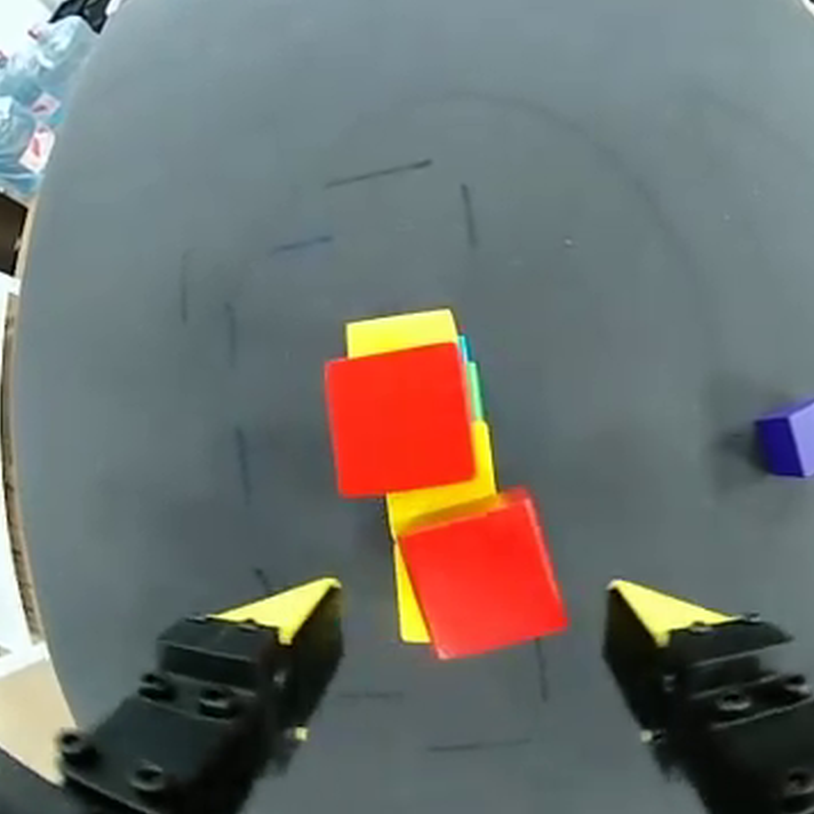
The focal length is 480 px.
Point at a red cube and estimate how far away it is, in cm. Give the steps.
Pixel: (398, 410)
Edges: (330, 430), (470, 410)
Apparent span = √((470 - 330)² + (430 - 410)²) = 141 px
Real span ≈ 3.0 cm
Depth = focal length · real span / apparent span = 480 · 3.0 / 141 = 10.2 cm
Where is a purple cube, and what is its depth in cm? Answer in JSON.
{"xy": [801, 442], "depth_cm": 18.1}
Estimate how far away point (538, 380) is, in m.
0.219
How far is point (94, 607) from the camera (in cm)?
21.6
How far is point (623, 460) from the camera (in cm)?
21.4
